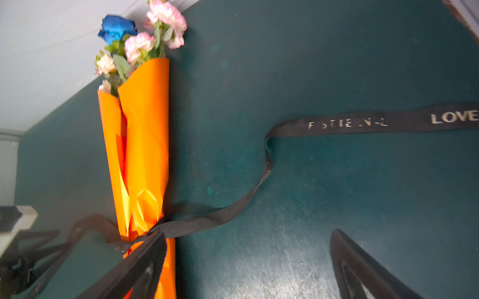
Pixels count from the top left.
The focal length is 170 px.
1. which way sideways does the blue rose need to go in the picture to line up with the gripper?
right
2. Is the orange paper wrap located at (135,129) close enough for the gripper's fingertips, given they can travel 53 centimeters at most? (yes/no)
Yes
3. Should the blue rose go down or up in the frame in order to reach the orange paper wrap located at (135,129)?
down
